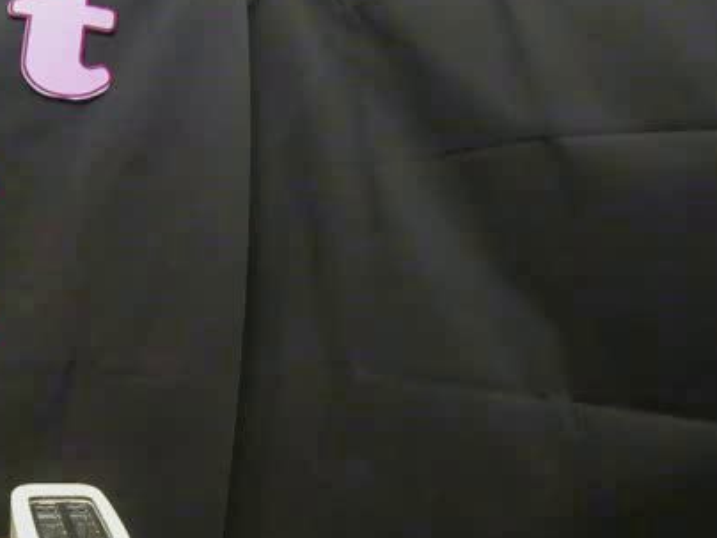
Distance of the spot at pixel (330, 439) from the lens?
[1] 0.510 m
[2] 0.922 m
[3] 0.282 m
[2]
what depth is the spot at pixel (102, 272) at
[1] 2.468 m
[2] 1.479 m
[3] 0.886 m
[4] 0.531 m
[3]
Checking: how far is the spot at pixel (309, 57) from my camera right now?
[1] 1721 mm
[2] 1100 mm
[2]
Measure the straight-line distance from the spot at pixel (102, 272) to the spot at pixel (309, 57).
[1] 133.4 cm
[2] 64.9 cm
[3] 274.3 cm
[2]
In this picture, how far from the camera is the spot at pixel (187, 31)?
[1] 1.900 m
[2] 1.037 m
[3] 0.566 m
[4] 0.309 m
[2]
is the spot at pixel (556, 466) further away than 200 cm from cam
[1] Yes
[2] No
[2]
